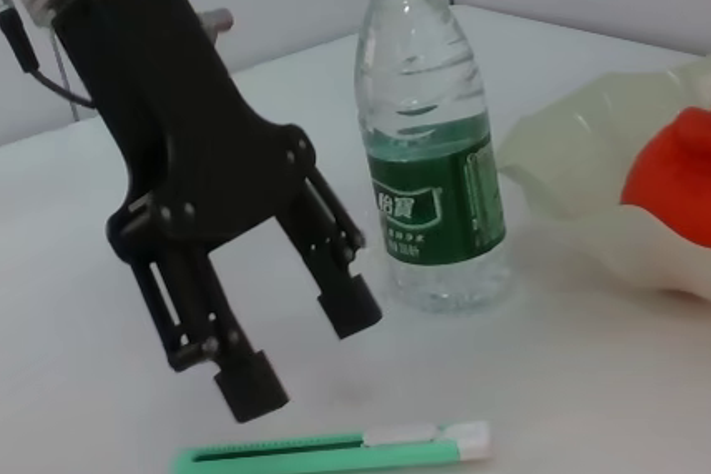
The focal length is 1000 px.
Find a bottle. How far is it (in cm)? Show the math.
Pixel: (422, 105)
Edges: (363, 132), (485, 113)
Span in pixels = √((485 - 363)² + (132 - 113)²) = 123 px
True span ≈ 5.6 cm
Depth = focal length · true span / span in pixels = 1000 · 5.6 / 123 = 45.5 cm
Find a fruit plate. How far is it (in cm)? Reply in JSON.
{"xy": [570, 153], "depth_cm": 53.3}
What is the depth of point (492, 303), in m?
0.471
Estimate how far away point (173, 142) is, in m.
0.335
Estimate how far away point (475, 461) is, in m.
0.370
